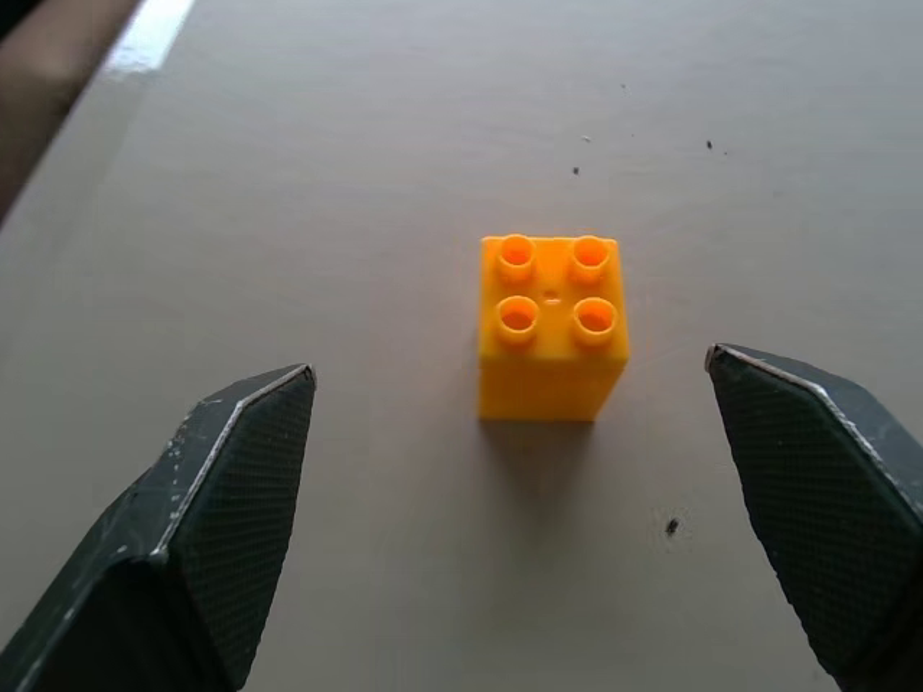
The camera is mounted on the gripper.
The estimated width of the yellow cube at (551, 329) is 3.2 cm.
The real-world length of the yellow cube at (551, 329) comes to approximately 4.8 cm.
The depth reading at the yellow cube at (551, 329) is 12.5 cm.
